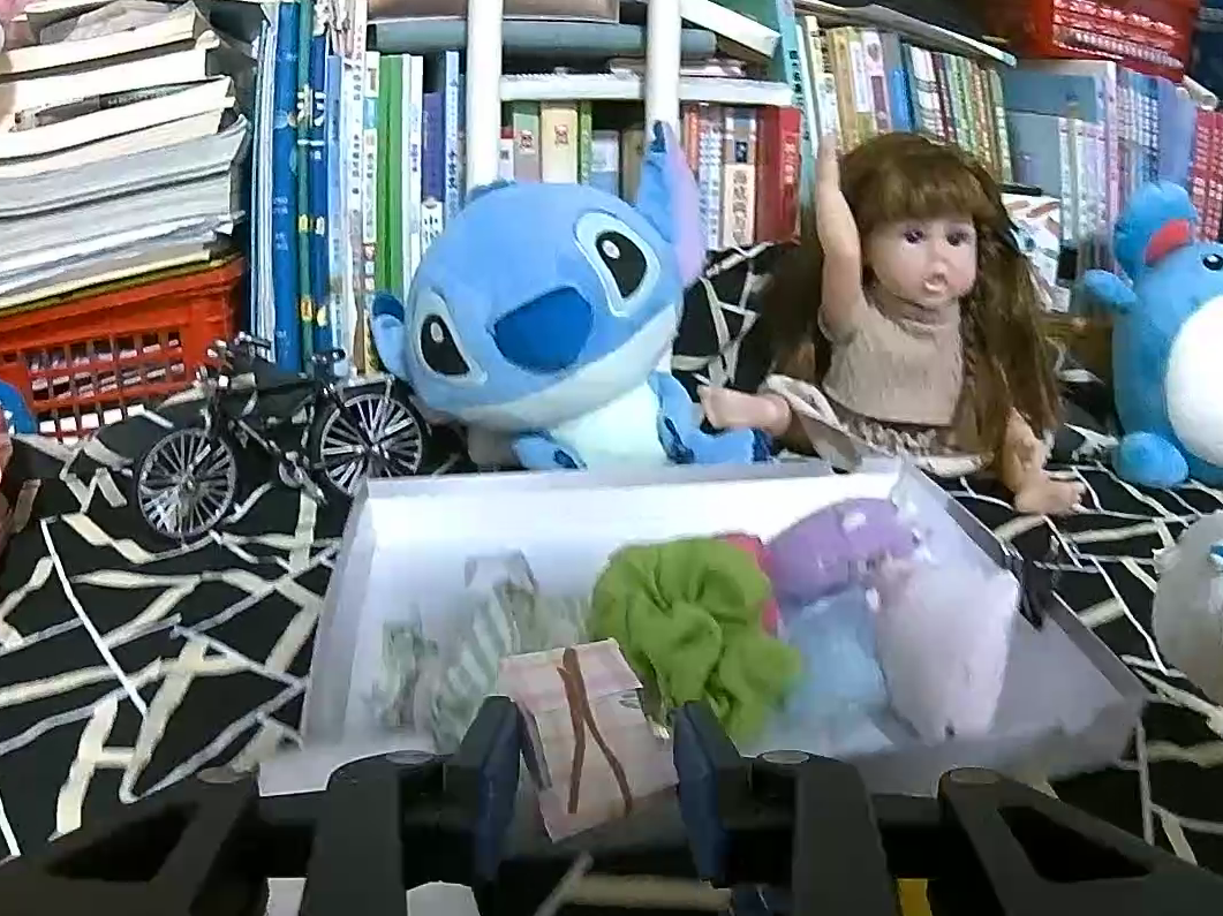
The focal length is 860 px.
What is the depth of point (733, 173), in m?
0.553
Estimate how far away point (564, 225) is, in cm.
39.7
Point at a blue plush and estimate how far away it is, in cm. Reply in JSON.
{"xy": [534, 328], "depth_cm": 39.2}
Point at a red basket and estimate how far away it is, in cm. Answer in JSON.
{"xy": [1052, 6], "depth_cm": 57.4}
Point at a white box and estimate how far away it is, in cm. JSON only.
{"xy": [579, 531], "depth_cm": 43.6}
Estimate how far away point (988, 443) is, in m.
0.507
